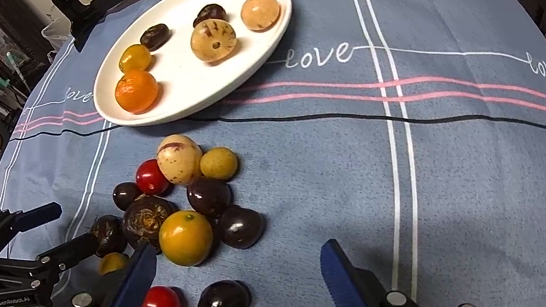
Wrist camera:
On the image's horizontal axis, does the tan round fruit located at <261, 10> fall left or right of the red tomato located at <150, 181>?
=> right
On the screen, which way vertically is the big yellow-orange fruit located at <185, 233> from the red tomato located at <150, 181>? Up or down?
=> down
Within the camera frame, is the tan round fruit located at <261, 10> situated up or down from the big yellow-orange fruit located at <185, 233>?
=> up
Is the big yellow-orange fruit located at <185, 233> over 20 mm wide? True or false?
=> true
